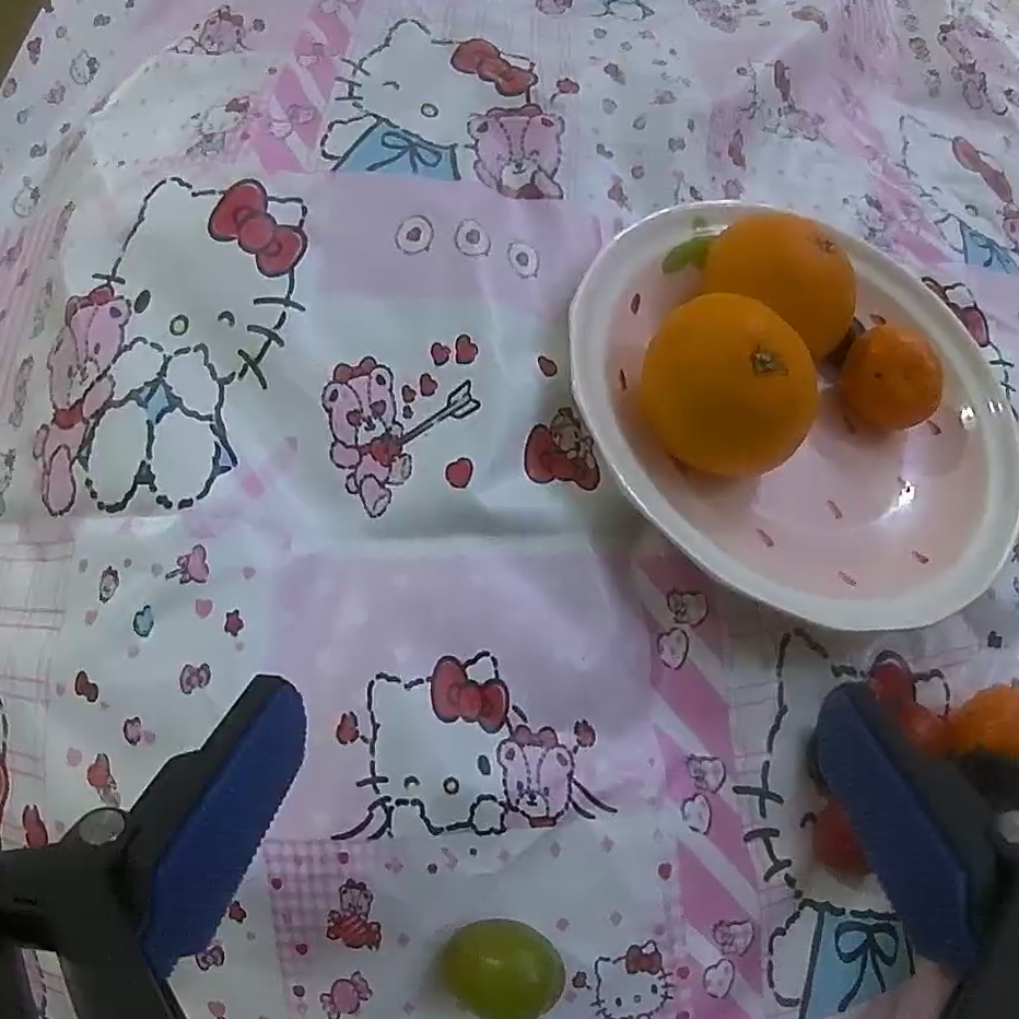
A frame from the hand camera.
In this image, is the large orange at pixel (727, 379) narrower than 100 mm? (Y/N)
Y

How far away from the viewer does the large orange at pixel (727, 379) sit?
201 mm

